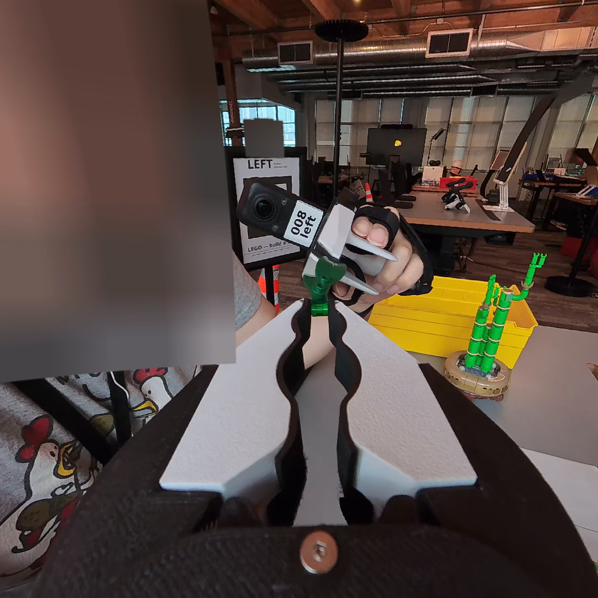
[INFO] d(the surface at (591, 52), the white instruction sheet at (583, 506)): 724.6 cm
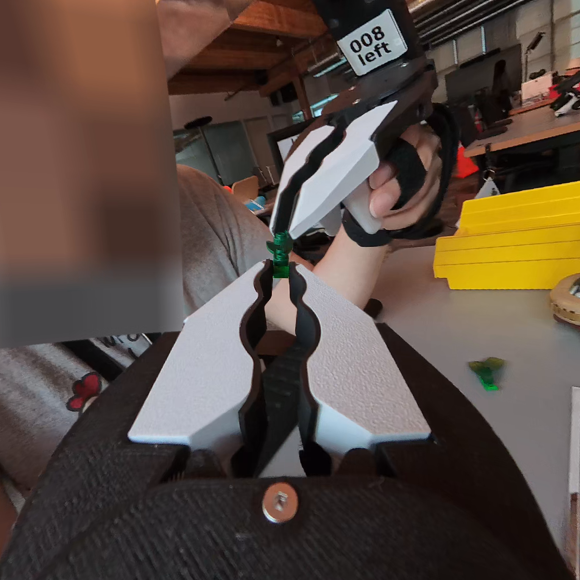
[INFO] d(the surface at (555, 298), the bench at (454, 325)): 12.1 cm
